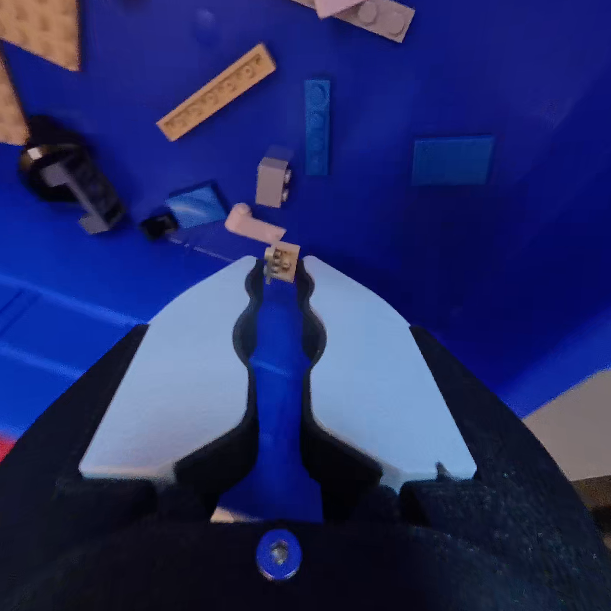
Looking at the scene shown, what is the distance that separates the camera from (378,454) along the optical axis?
68mm

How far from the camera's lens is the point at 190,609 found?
0.150 feet

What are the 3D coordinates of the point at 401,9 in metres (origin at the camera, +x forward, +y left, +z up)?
(0.103, -0.026, 0.080)

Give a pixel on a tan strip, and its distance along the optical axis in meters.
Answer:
(217, 91), 0.126 meters

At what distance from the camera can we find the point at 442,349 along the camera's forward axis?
9.2 centimetres

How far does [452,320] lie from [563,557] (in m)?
0.134

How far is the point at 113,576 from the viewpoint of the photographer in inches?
1.88

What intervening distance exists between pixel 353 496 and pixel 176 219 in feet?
0.459

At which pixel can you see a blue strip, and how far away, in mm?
[317,126], 129 mm

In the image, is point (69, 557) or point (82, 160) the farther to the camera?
point (82, 160)

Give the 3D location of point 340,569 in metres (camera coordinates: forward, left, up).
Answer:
(0.050, -0.004, -0.033)

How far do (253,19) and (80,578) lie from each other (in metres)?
0.137

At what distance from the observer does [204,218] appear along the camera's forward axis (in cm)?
16.6

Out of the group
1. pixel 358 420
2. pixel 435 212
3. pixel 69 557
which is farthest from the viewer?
pixel 435 212

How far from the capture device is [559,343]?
0.124 m

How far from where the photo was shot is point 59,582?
0.047 m

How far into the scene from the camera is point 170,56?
0.405 ft

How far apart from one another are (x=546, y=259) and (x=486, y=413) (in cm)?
8.6

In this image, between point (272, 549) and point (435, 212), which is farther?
point (435, 212)

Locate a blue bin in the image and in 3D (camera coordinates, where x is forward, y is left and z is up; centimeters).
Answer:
[520, 126], at (12.3, -6.6, 5.6)
